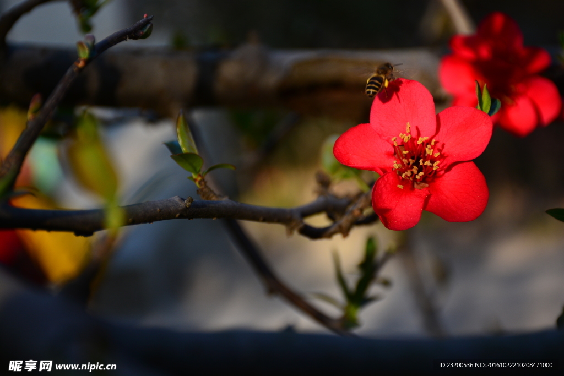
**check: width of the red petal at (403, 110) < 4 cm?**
yes

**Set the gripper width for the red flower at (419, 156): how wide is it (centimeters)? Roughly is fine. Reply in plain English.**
4 cm or so.

